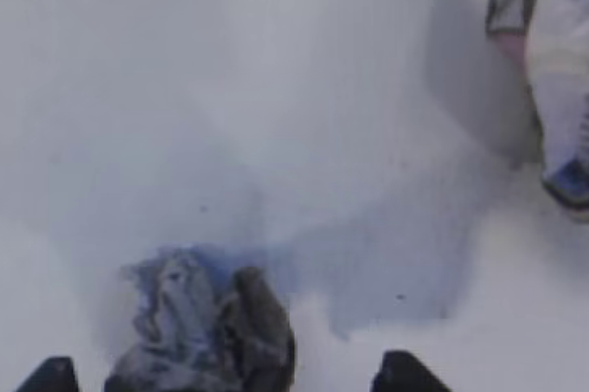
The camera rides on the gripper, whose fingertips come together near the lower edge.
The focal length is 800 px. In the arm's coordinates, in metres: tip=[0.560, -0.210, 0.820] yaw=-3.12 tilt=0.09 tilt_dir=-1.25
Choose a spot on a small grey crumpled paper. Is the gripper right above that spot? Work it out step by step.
Small grey crumpled paper: at (202, 350)
Spot straight below the gripper: (219, 377)
Offset right in the picture ≈ -0.003 m
Offset up in the picture ≈ 0.005 m
Picture right, in the arm's axes = (cos(yaw), sin(yaw)) = (cos(-3.12), sin(-3.12)) = (-1.000, -0.022)
Picture up, in the arm's axes = (-sin(yaw), cos(yaw)) = (0.022, -1.000)
Move = offset right × picture right + offset up × picture up = -0.003 × (-1.000, -0.022) + 0.005 × (0.022, -1.000) = (0.003, -0.005) m
New position = tip + move = (0.560, -0.210) + (0.003, -0.005) = (0.563, -0.215) m
Length of the move = √(0.003² + (-0.005)²) = 0.006 m
Lined up (within 0.02 m)? 0.006 < 0.02, so yes
